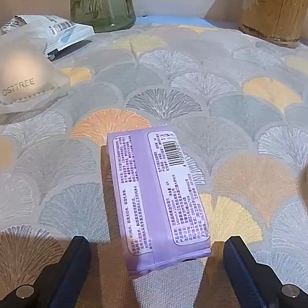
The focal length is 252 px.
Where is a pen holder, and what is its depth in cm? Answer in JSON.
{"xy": [277, 1], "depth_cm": 23.1}
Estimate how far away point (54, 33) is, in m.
0.22
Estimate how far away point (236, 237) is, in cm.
11.1
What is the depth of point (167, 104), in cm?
19.0
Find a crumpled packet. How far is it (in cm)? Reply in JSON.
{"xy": [50, 28], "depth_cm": 22.1}
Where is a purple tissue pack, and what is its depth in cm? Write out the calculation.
Location: (158, 197)
Edge pixels: (116, 206), (198, 193)
Span in pixels = √((198 - 116)² + (206 - 193)²) = 83 px
True span ≈ 3.9 cm
Distance = focal length · true span / span in pixels = 252 · 3.9 / 83 = 11.8 cm
